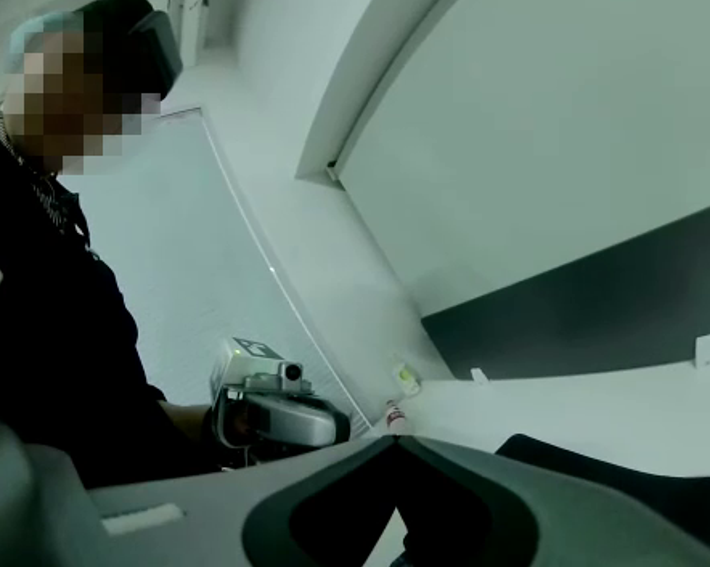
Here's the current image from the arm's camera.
Operator: what is distance of the spot at pixel <593, 339> to the camera
Report lengths in inches.
Robot: about 12.3 inches
Operator: The spot at pixel <294, 143> is how far from the camera (inches)?
Robot: about 37.4 inches
Operator: Which object, the spot at pixel <617, 248> or the spot at pixel <334, 293>, has more distance to the camera?
Robot: the spot at pixel <334, 293>
Operator: Tell me how far into the scene the spot at pixel <511, 323> sits, measured from the camera. Report lengths in inches.
Robot: about 18.1 inches
